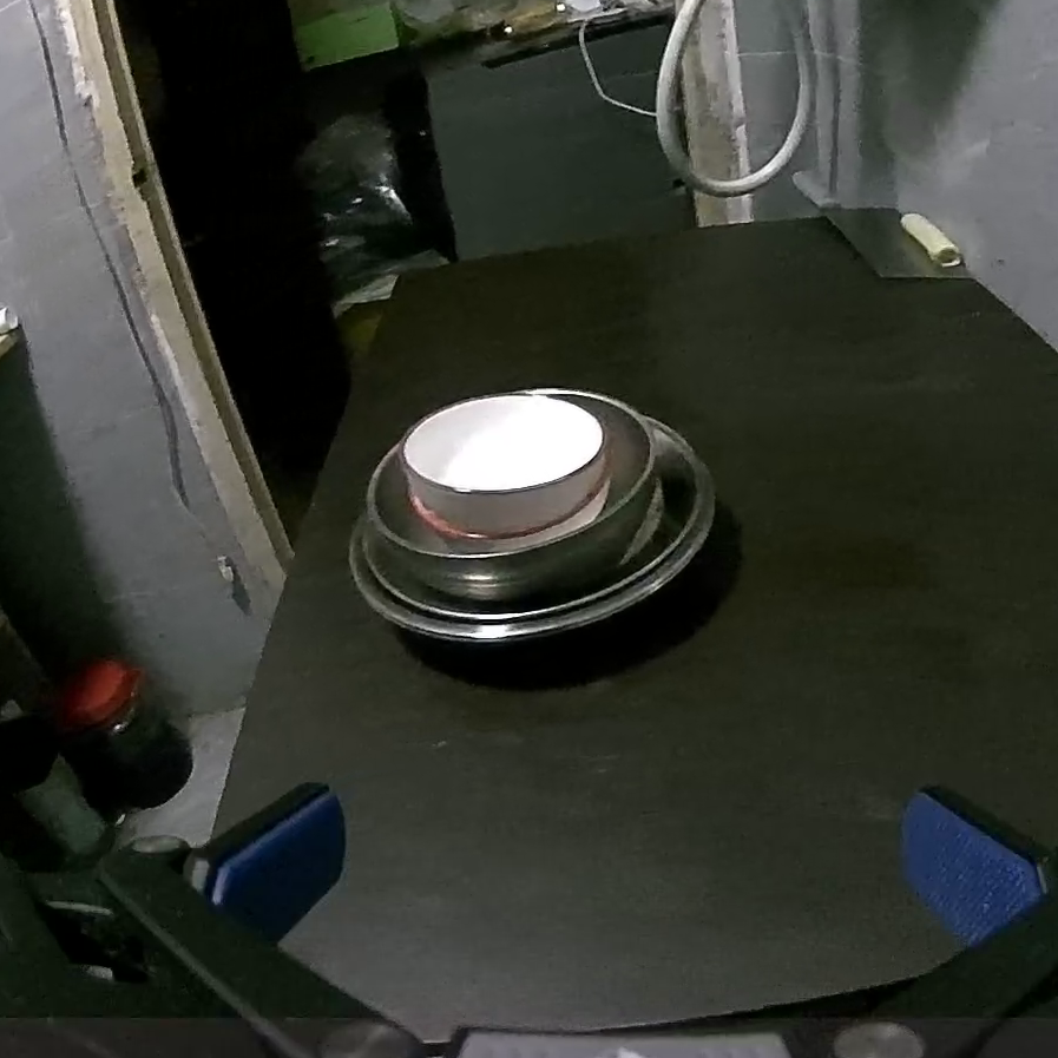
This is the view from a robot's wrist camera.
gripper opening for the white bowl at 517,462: 3.1 in
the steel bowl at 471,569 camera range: 12.8 in
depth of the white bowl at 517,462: 13.3 in
